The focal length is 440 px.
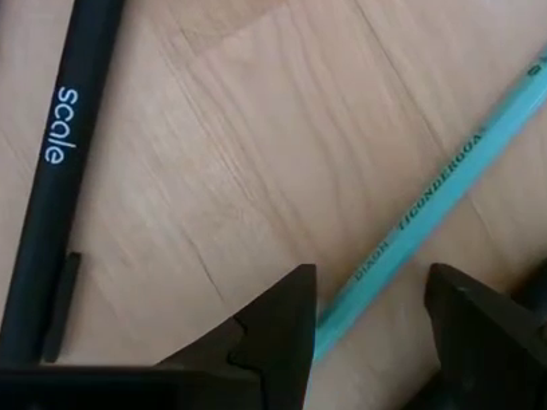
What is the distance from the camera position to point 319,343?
10.2 centimetres

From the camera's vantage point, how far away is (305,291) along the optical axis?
8.6cm

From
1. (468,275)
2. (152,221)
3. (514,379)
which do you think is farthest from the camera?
(152,221)

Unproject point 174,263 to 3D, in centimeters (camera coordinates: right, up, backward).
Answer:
(-2.3, -1.4, -11.0)

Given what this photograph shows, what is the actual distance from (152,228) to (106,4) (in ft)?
0.168

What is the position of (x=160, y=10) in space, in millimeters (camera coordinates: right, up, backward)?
(-26, 45, -106)

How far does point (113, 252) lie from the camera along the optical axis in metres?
0.113

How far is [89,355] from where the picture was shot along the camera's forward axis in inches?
4.60

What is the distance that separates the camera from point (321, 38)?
0.324ft

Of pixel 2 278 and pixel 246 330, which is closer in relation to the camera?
pixel 246 330

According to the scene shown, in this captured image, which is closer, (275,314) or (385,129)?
(275,314)

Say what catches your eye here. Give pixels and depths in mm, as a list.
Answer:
- light blue pencil (481,144): 92 mm

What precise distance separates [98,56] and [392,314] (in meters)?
0.090

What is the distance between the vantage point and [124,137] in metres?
0.110

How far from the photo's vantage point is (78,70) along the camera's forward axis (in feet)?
0.336

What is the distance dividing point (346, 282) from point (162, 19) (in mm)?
75

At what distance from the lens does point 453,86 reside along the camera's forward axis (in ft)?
0.308

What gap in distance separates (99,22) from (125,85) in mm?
14
